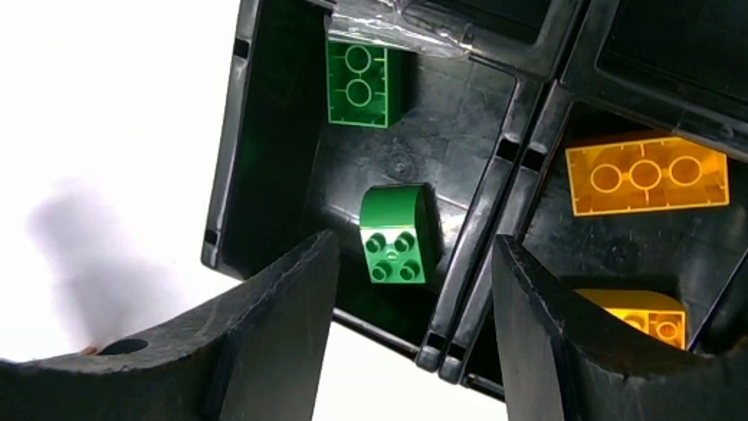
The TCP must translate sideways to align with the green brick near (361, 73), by 2.9cm left.
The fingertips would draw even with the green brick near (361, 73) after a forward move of 12.6cm.
